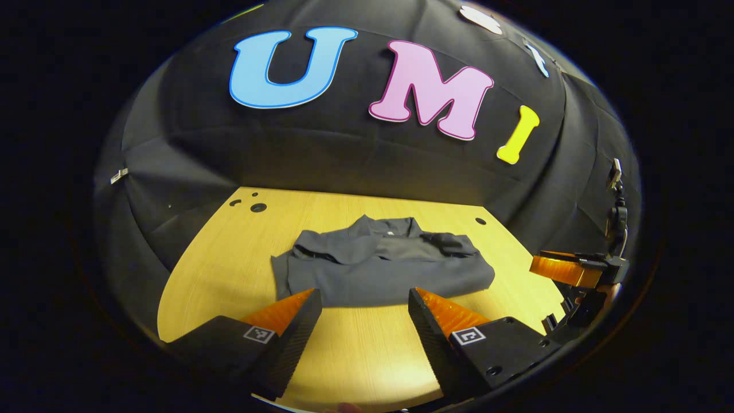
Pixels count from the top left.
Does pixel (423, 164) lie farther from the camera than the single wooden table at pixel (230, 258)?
yep
